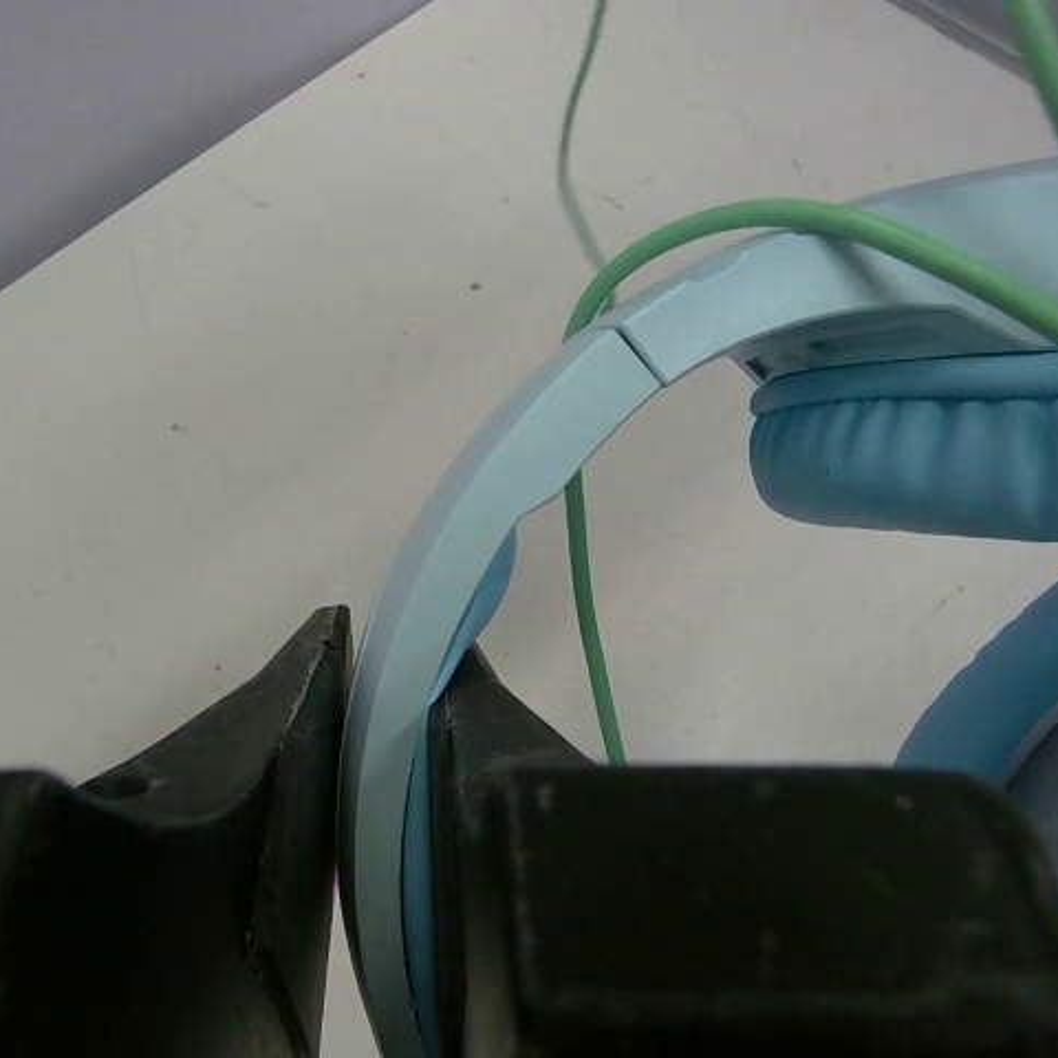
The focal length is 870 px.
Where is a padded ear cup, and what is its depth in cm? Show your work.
Pixel: (1015, 446)
Edge pixels: (946, 360), (946, 534)
Size in pixels = 534 − 360 = 174 px
Real size ≈ 2.2 cm
Depth = focal length × real size / size in pixels = 870 × 2.2 / 174 = 11.0 cm
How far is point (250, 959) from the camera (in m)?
0.065
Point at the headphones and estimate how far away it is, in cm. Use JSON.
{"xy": [911, 408], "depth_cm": 11.4}
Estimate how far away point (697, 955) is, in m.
0.029
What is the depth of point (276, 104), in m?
0.625
